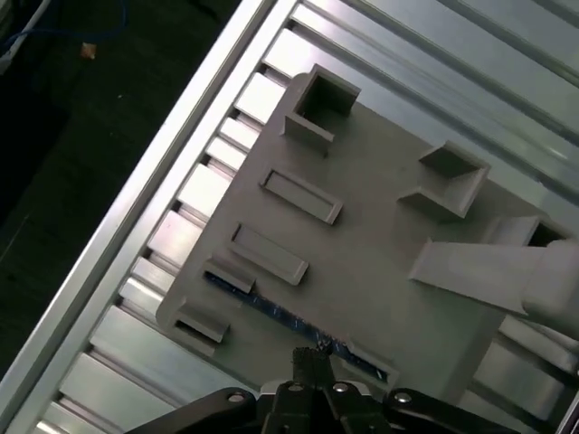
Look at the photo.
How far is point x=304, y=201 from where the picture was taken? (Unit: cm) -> About 24.3 centimeters
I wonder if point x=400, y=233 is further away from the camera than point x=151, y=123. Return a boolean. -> False
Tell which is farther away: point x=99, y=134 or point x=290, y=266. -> Point x=99, y=134
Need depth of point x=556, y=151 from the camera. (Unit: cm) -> About 26.6 centimeters
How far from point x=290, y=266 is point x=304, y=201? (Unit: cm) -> About 4.5 centimeters
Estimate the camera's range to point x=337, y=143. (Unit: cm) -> About 25.5 centimeters
